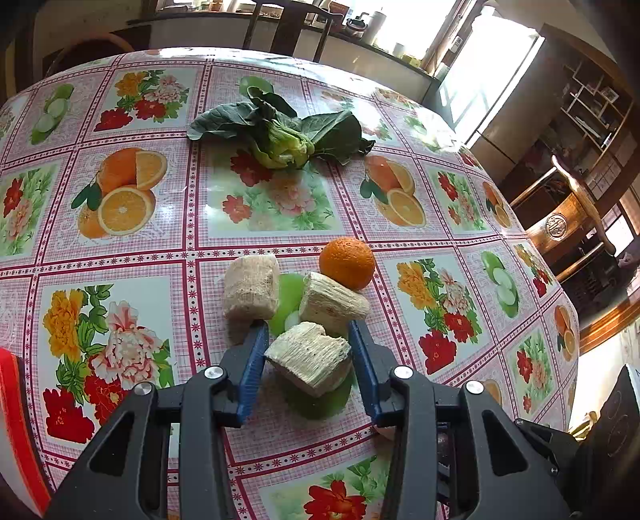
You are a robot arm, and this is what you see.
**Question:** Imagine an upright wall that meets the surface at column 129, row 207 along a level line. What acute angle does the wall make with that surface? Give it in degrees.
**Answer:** 88

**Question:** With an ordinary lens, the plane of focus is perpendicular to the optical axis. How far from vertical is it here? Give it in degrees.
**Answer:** 53

